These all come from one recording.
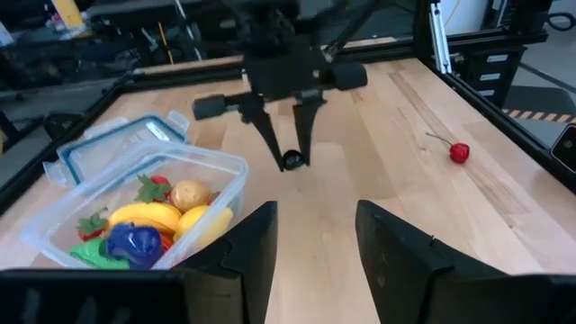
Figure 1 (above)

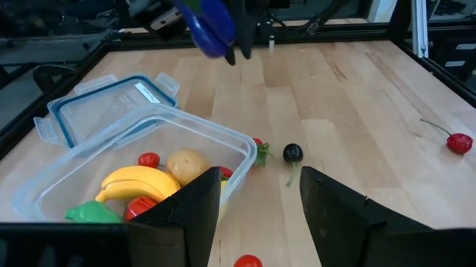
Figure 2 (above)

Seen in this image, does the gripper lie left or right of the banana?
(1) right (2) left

1

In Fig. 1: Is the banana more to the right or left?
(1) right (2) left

2

